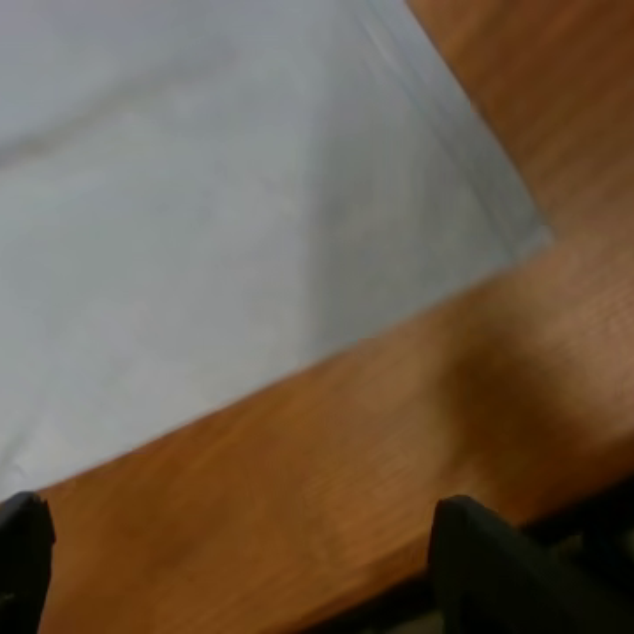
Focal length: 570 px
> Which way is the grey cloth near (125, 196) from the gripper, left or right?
It's left for the grey cloth near (125, 196).
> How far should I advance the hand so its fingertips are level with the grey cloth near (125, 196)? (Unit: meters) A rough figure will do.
It's 0.17 meters.
